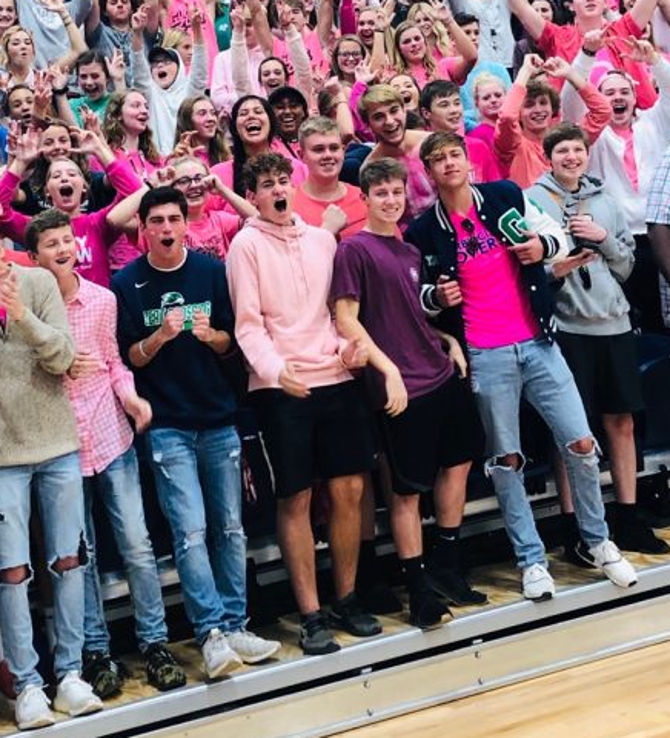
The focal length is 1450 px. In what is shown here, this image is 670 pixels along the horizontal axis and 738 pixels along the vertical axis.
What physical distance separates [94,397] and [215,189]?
113 cm

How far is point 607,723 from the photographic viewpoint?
172 inches

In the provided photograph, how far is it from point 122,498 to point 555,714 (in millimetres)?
1477

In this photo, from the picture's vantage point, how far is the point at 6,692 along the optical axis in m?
4.45

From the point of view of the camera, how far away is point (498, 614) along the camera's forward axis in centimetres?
493

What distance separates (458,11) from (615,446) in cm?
412

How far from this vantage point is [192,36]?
7549 millimetres

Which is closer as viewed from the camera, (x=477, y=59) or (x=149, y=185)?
(x=149, y=185)

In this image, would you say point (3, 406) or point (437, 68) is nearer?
point (3, 406)

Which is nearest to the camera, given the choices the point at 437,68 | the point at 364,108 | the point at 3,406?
the point at 3,406

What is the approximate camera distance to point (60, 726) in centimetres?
422

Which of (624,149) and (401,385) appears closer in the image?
(401,385)

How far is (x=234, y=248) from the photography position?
471 cm

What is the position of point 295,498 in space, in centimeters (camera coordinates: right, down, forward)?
(-13, 42, 469)

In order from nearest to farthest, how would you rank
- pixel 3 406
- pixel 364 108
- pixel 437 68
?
pixel 3 406, pixel 364 108, pixel 437 68

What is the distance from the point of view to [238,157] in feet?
18.0

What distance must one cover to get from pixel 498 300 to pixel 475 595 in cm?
102

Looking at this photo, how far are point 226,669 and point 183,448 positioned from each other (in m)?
0.70

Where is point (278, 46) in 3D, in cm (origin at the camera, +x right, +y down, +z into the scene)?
(-29, -166, 741)

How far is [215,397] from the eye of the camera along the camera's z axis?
4.66 meters

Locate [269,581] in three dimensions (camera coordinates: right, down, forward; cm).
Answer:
(-23, 75, 515)

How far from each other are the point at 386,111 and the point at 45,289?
1508 millimetres

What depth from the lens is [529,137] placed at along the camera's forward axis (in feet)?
18.4
